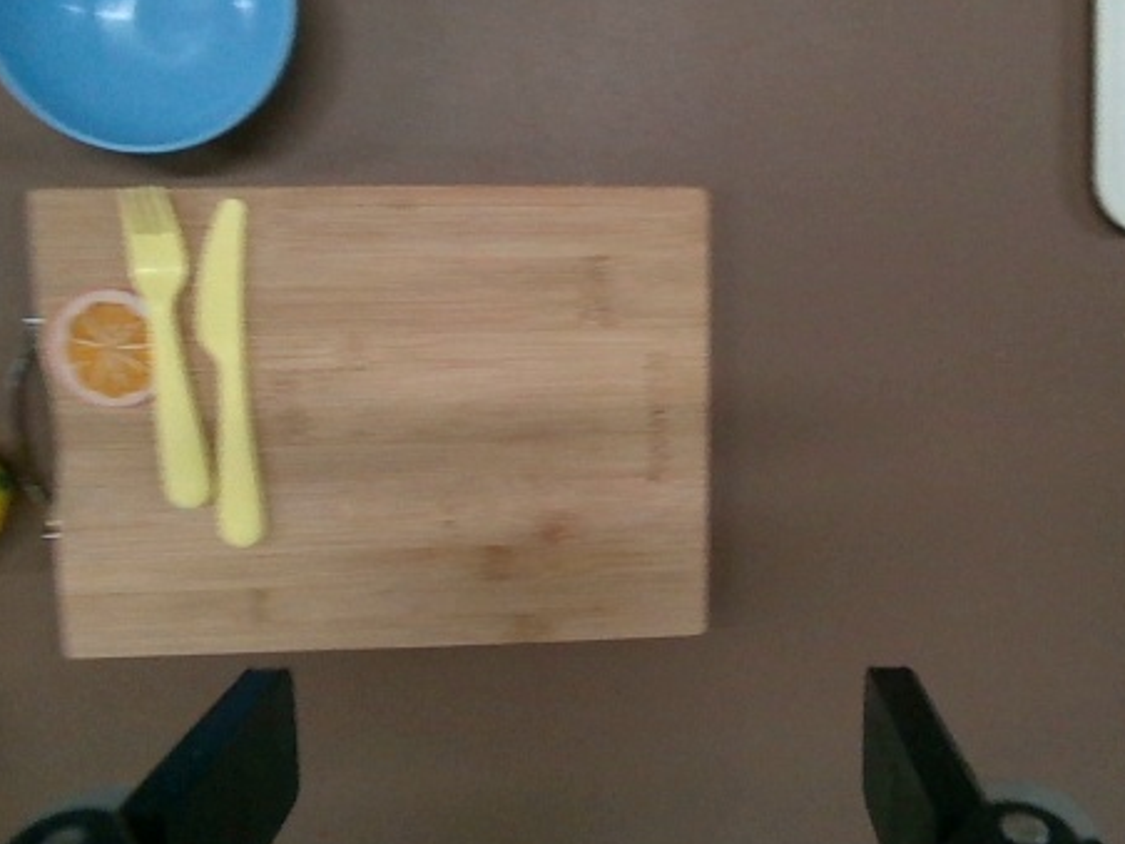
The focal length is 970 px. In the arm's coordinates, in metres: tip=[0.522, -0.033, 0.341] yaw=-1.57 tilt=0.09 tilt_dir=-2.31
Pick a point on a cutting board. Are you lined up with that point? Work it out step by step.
Cutting board: at (476, 362)
Going straight down, the gripper lands at: (578, 349)
Gap right in the image ≈ -0.051 m
Gap up in the image ≈ -0.004 m
Image right, in the arm's axes = (cos(yaw), sin(yaw)) = (cos(-1.57), sin(-1.57)) = (0.001, -1.000)
Image up, in the arm's axes = (-sin(yaw), cos(yaw)) = (1.000, 0.001)
Move = gap right × image right + gap up × image up = -0.051 × (0.001, -1.000) + (-0.004) × (1.000, 0.001) = (-0.004, 0.051) m
Target = tip + move = (0.522, -0.033) + (-0.004, 0.051) = (0.518, 0.018) m
Length of the move = √((-0.004)² + 0.051²) = 0.051 m
Lined up (within 0.02 m)? 0.051 ≥ 0.02, so no
